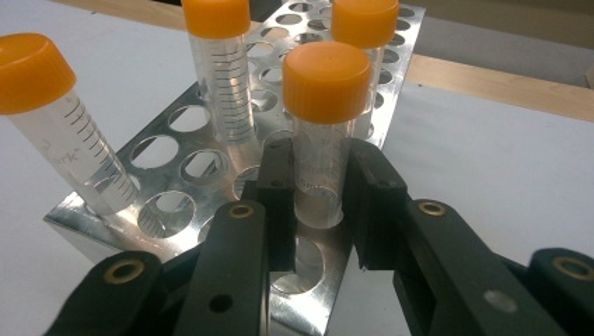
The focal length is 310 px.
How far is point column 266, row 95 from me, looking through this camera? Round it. about 15 centimetres
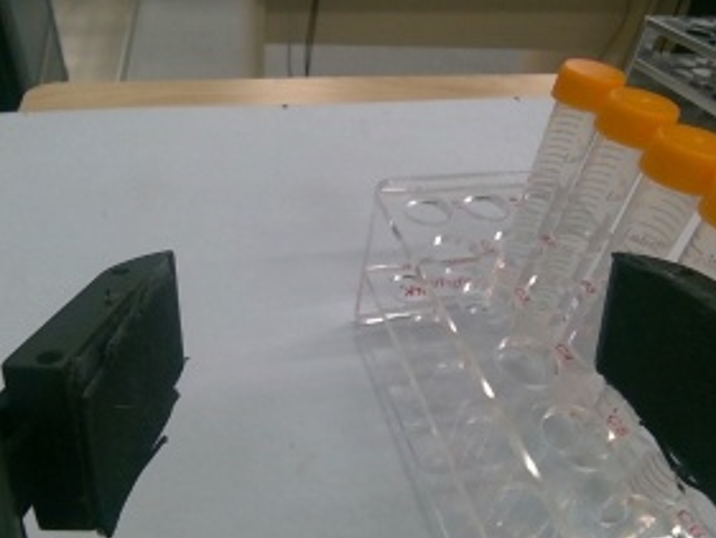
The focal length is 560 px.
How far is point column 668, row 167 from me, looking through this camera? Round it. about 15 centimetres
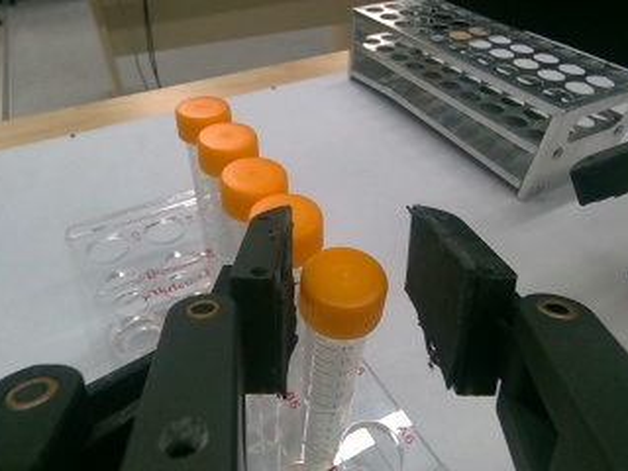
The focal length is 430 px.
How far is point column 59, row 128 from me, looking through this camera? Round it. about 42 centimetres
